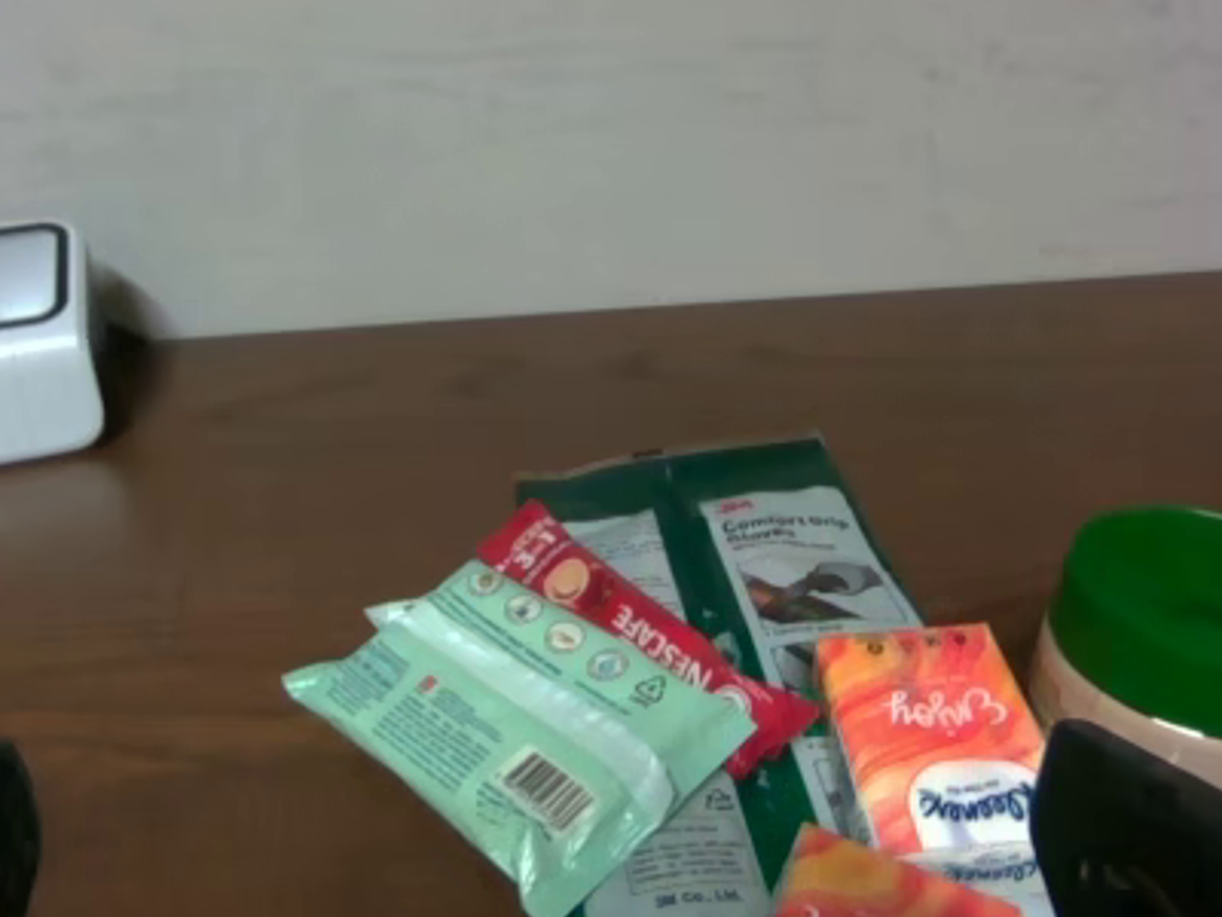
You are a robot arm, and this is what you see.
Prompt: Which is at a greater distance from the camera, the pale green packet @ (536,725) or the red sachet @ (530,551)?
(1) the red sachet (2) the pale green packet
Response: 1

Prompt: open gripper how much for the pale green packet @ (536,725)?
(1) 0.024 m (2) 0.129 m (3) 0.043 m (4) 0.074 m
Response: 4

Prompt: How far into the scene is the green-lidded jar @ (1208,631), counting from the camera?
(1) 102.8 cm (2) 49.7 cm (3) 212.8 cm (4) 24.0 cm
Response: 4

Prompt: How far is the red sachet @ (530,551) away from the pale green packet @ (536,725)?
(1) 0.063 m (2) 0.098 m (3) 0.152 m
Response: 2

